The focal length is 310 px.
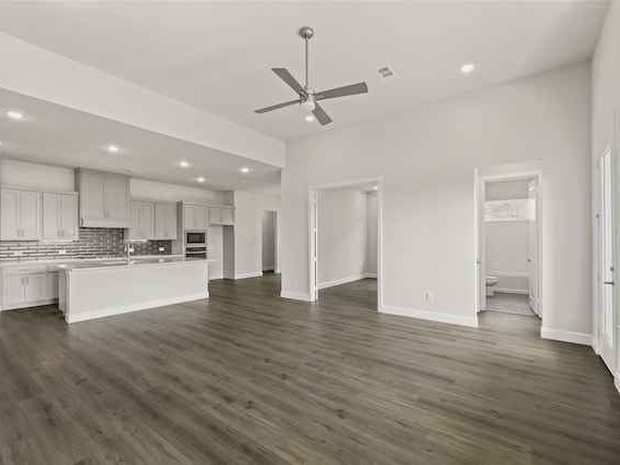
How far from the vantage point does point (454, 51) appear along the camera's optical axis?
3408 mm

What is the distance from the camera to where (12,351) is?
3534mm

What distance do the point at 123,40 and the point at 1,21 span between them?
99 cm

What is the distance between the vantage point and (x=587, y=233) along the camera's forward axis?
3637mm

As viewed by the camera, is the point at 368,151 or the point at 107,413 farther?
the point at 368,151

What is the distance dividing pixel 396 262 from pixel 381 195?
1.15 m

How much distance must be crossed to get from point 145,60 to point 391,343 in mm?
4368

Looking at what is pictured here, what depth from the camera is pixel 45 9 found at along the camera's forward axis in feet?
8.75

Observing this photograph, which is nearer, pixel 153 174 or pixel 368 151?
pixel 368 151

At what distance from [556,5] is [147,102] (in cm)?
464

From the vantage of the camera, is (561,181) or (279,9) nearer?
(279,9)

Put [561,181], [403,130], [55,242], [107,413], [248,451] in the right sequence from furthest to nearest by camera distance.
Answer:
[55,242] > [403,130] > [561,181] > [107,413] > [248,451]

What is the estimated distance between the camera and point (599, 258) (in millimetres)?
3287

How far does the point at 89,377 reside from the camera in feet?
9.39

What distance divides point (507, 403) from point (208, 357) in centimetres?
279

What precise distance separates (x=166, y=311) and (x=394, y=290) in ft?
13.0

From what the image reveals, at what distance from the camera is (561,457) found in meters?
1.80

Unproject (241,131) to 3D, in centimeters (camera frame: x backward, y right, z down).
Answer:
(-560, -126, -185)

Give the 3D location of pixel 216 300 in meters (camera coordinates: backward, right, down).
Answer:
(-6.42, -1.97, 1.42)

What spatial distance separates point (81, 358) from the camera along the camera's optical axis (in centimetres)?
330

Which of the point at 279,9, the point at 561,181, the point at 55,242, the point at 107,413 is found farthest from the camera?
the point at 55,242

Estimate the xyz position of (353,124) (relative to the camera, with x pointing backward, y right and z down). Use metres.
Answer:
(-5.55, 0.79, -1.95)

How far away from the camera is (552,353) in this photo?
3382 millimetres
